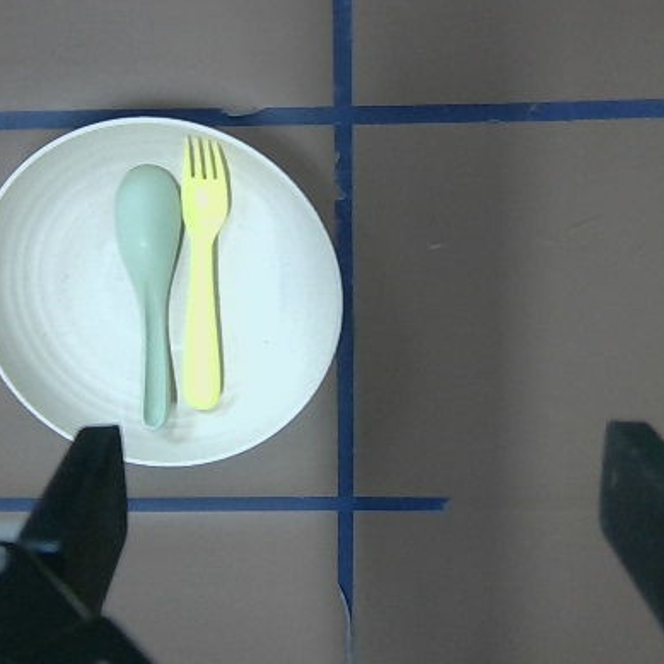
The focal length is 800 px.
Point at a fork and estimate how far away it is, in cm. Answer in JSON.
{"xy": [200, 291], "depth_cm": 44.1}
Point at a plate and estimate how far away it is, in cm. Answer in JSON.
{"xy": [52, 308], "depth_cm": 45.9}
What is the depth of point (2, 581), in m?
0.096
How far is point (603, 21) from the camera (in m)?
0.407
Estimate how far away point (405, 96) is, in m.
0.420
